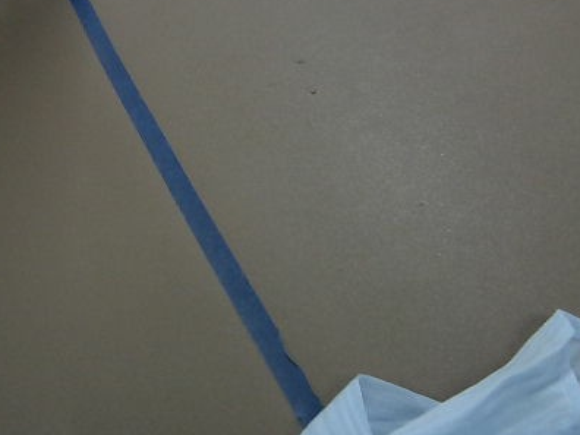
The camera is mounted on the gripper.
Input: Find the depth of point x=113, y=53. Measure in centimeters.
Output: 36 cm.
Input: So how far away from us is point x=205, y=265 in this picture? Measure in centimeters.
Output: 28 cm.
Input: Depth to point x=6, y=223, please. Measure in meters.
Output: 0.31 m.
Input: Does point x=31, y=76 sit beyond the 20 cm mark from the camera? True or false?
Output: True.
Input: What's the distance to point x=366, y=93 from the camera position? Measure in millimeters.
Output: 305 mm.
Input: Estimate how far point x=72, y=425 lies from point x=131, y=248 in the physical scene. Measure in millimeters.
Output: 76 mm.
